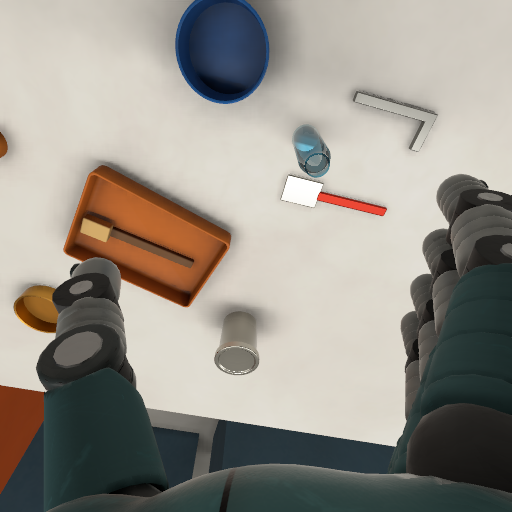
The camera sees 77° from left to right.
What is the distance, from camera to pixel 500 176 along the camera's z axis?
37.6 cm

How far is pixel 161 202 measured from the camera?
0.384 metres

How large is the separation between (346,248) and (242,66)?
0.254 metres

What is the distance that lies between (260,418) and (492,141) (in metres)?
0.619

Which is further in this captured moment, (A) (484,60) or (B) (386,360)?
(B) (386,360)

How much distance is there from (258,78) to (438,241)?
0.856 ft

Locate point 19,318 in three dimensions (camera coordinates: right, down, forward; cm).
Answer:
(-36.4, 9.6, 49.3)

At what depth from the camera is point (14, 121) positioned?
0.355 metres

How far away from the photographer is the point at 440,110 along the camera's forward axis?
339 mm

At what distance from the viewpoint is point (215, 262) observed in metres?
0.428

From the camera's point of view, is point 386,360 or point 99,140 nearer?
point 99,140

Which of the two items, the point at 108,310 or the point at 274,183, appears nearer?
the point at 108,310

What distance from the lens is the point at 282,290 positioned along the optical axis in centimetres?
47.9

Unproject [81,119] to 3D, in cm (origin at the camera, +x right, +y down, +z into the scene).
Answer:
(-19.2, -15.0, 35.2)

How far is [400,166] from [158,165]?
283mm

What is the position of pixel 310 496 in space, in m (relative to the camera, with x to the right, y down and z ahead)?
(0.006, 0.024, 0.032)

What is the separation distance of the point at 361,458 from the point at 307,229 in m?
1.827

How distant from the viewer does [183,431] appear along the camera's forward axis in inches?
87.49

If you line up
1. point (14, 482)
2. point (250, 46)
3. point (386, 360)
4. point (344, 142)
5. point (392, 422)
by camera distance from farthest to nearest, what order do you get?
point (14, 482) > point (392, 422) > point (386, 360) > point (344, 142) > point (250, 46)

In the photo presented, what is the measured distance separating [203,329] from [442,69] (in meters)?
0.461

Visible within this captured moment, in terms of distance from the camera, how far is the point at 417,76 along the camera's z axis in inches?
12.68

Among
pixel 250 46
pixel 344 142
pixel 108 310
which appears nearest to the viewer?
pixel 108 310

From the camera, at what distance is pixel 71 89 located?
33.6cm
